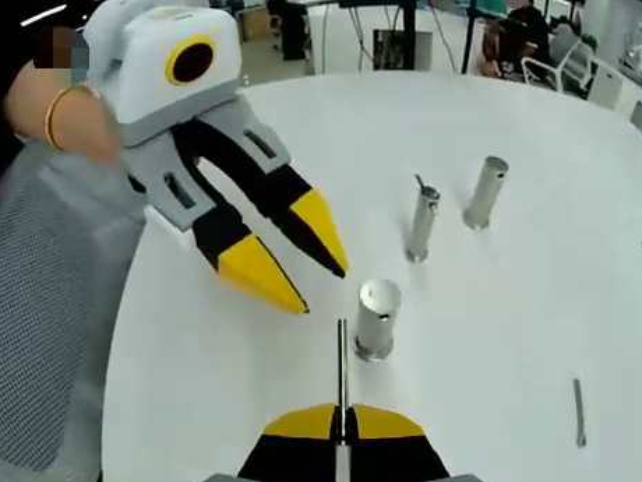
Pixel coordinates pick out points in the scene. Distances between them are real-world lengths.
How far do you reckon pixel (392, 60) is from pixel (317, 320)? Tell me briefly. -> Measured in 3D, the distance from pixel (392, 60) to pixel (317, 320) is 2447mm.
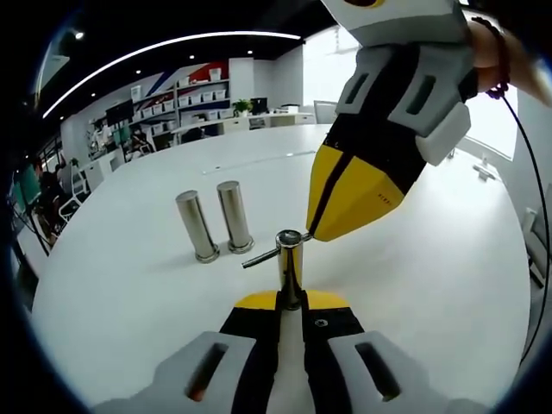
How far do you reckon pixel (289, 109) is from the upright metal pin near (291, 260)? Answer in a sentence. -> Measured in 3D, the distance from pixel (289, 109) to the upright metal pin near (291, 260) is 3999mm.
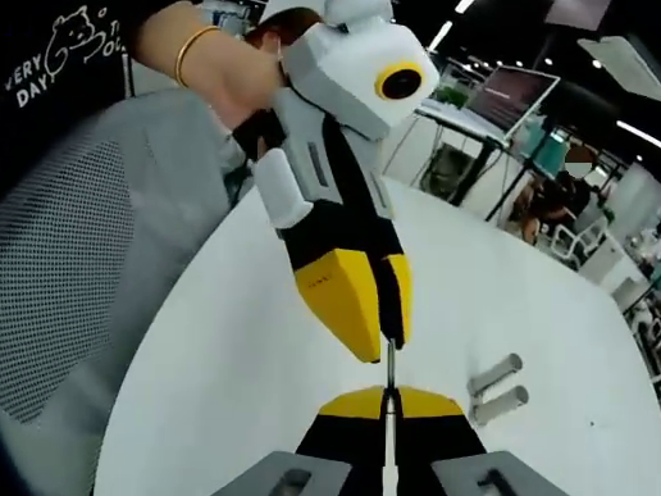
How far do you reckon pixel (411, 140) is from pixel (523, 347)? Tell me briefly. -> Measured in 3D, the distance from pixel (411, 140) to pixel (523, 347) is 1790mm.
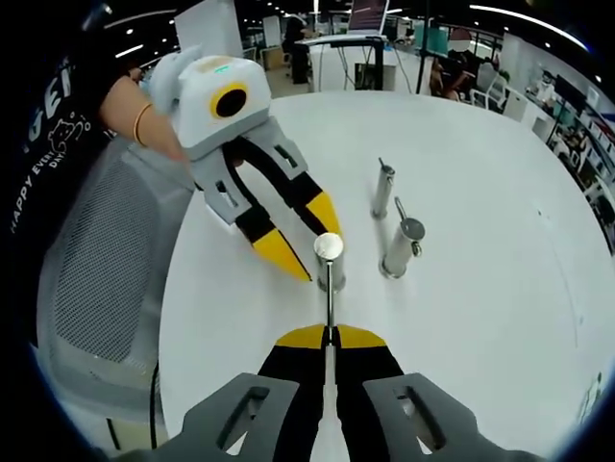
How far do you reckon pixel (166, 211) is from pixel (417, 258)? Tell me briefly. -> Measured in 3D, the distance from pixel (166, 211) to pixel (417, 258) is 364mm.
